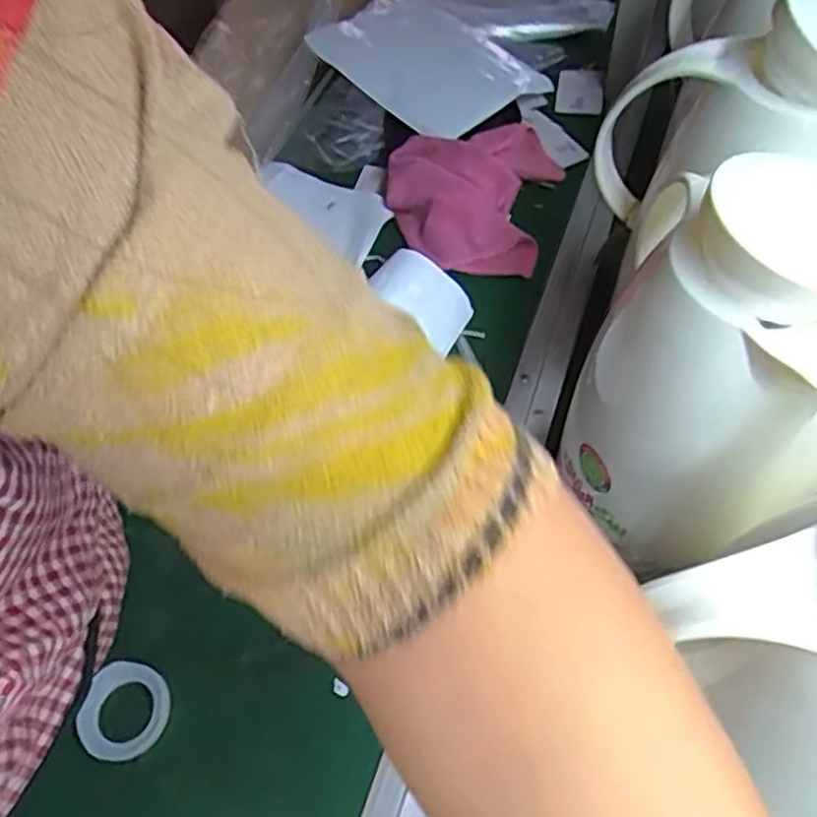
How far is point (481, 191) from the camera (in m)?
0.661
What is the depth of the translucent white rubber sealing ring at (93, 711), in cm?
46.1
